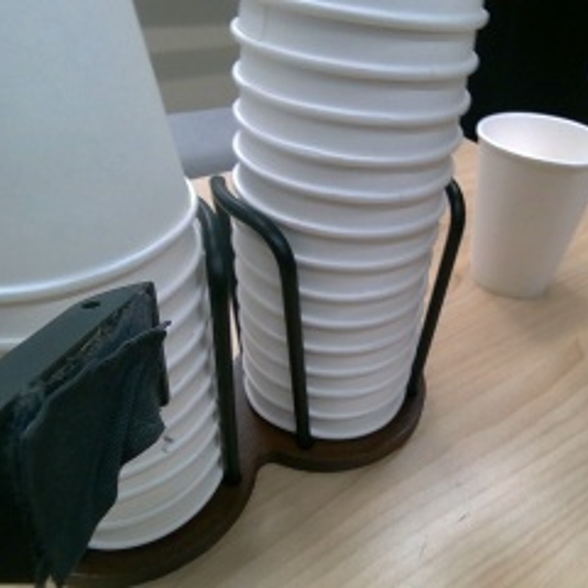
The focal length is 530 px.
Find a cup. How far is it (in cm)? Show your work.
Location: (520, 248)
Opposite edges: (537, 296), (549, 115)
Span in the image = √((549 - 537)² + (296 - 115)²) = 181 px
Real span ≈ 12.8 cm
Distance from the camera = focal length × real span / span in the image = 530 × 12.8 / 181 = 37.5 cm
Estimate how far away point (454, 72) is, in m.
0.170
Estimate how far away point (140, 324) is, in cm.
8.4
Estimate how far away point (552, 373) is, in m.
0.324
